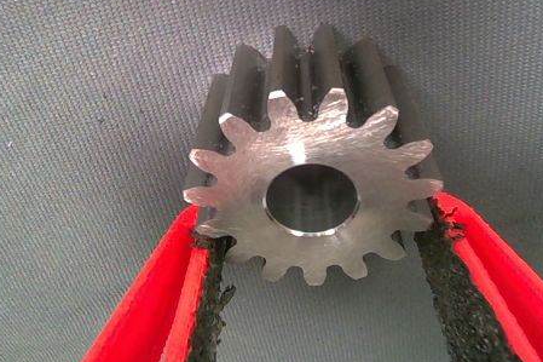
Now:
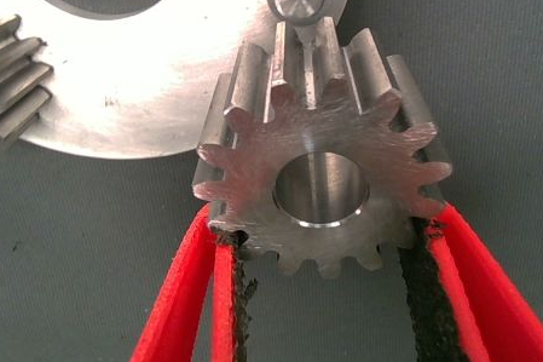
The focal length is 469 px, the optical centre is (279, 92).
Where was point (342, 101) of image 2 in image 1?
moved
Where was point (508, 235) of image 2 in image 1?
[474, 105]
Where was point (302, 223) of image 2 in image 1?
moved
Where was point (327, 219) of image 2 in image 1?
moved
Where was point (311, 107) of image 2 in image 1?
moved
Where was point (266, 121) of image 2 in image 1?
moved
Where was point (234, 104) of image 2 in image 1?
moved
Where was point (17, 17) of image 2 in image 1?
out of view
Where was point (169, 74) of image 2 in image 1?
out of view
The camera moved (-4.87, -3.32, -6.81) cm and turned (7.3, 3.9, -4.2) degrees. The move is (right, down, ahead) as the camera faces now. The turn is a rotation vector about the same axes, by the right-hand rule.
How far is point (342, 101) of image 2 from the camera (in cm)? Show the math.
Match in image 1: it moved, so can't triangulate
Depth ≈ 6.8 cm
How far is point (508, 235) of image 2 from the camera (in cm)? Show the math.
Match in image 1: (474, 105)
Lens distortion: small
With the camera's turn undone = (474, 105) rotated by (-7.3, -3.9, 4.2) degrees = (436, 177)
Parallax in x = 436 - 508 = -72 px
Pixels from centre = 436 - 279 = 157 px
Depth = (focal length × move right - pixels from centre × move ahead) / parallax = (469 × (-4.87) - 157 × (-6.81)) / (-72) = (-2284.03 - (-1069.17)) / (-72) = -1214.86 / (-72) = 16.9 cm
